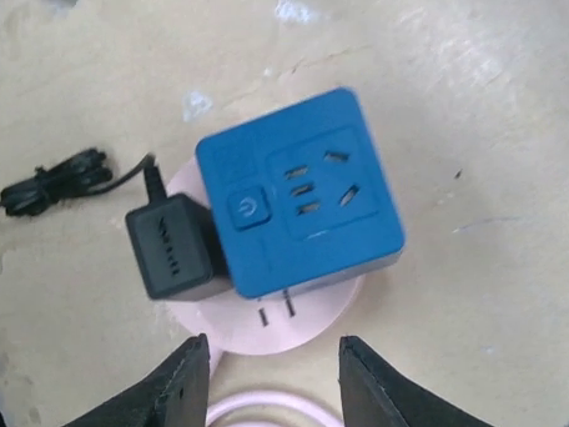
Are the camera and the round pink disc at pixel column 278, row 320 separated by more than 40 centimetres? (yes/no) No
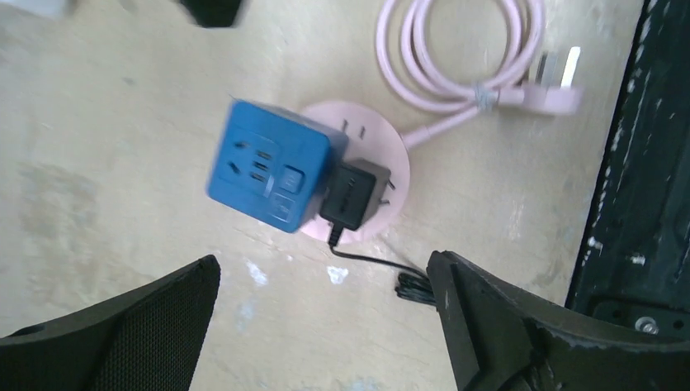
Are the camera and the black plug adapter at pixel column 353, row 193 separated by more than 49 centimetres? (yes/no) No
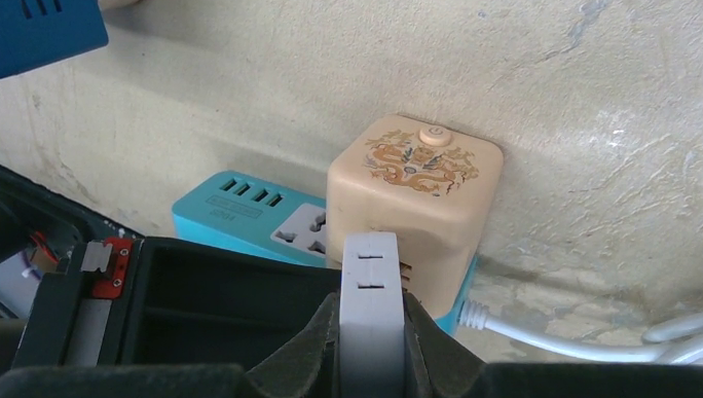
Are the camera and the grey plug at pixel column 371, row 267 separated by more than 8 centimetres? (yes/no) Yes
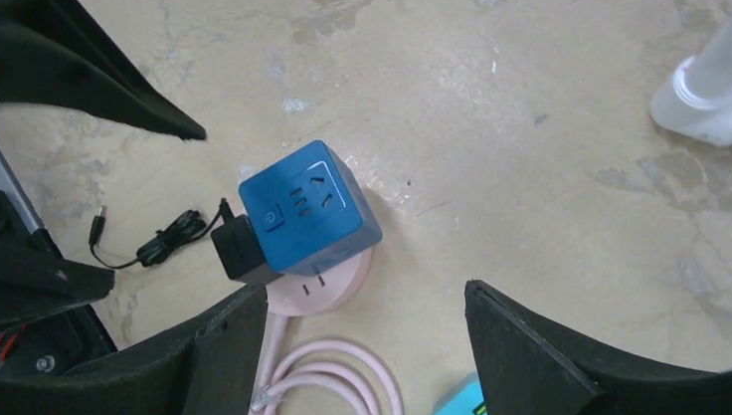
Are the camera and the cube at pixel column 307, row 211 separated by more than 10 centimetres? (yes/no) Yes
